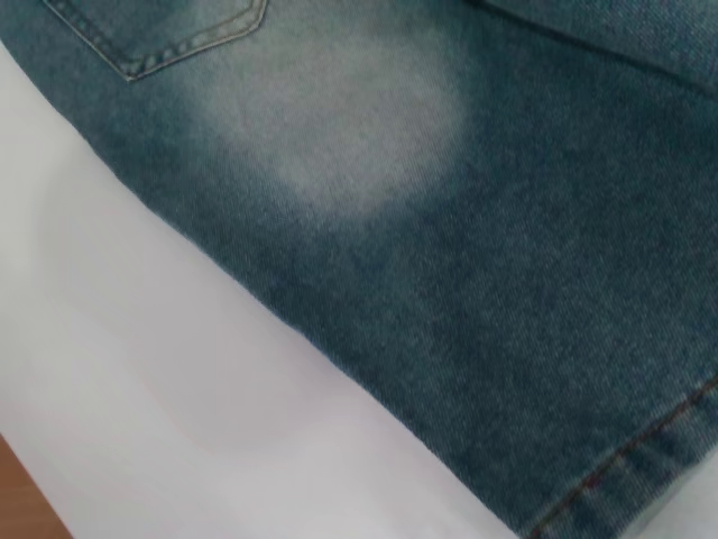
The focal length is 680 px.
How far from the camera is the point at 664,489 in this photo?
0.166 m

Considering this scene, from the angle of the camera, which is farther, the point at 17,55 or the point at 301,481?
the point at 17,55

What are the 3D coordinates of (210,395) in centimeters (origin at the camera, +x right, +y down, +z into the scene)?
(-5.1, 4.1, 22.3)

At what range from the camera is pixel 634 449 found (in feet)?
0.558

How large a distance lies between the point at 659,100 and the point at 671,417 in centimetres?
8.7

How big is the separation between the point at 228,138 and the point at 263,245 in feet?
0.143

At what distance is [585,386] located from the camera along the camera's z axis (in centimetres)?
17.8

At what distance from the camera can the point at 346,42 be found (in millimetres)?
236

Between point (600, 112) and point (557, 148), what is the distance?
0.051ft

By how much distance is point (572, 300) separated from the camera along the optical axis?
0.185 m

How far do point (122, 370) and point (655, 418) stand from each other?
172mm

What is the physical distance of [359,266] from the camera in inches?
8.29

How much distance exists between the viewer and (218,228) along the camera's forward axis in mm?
234

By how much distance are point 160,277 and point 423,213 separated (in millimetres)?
100

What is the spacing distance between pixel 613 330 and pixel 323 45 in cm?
13.7

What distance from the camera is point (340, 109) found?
9.06 inches

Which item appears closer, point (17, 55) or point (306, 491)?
point (306, 491)

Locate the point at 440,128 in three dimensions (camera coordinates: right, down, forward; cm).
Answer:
(2.3, -4.5, 21.5)

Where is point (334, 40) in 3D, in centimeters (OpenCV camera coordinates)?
(-1.1, -8.0, 23.8)

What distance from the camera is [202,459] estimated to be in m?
0.218
